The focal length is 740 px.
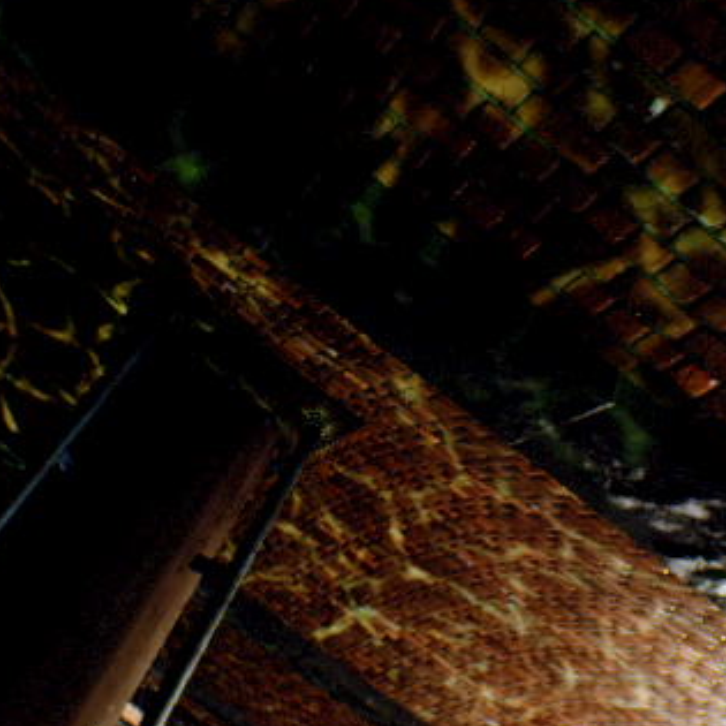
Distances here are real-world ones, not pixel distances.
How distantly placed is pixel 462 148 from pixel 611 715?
17.3 feet

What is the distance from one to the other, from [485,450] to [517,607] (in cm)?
218

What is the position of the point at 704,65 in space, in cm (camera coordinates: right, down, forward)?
(91, -80, 190)

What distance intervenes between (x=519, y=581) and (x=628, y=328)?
116 inches

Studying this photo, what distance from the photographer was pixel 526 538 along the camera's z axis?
4.44 metres

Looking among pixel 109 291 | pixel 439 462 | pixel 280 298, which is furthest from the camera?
pixel 109 291

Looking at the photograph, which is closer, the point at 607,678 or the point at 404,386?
the point at 404,386

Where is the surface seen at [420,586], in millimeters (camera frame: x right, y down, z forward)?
(417, 1598, 5856)

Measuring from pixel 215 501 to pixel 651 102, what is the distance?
2.96 metres

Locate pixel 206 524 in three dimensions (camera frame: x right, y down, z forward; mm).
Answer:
(-821, 801, 3999)

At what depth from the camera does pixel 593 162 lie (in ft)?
7.14

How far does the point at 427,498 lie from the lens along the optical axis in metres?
4.74

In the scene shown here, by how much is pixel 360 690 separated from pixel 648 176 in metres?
6.08

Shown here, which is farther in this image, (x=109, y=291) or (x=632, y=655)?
(x=632, y=655)

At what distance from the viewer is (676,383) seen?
8.62ft

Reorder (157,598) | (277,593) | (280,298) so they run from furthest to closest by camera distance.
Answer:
1. (277,593)
2. (157,598)
3. (280,298)

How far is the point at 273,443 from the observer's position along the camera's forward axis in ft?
14.7

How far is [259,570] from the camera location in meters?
6.55

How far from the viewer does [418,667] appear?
266 inches

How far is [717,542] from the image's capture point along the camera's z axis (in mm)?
2954

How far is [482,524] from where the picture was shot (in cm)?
463

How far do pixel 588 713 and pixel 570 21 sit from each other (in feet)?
18.8

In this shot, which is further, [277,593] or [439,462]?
[277,593]
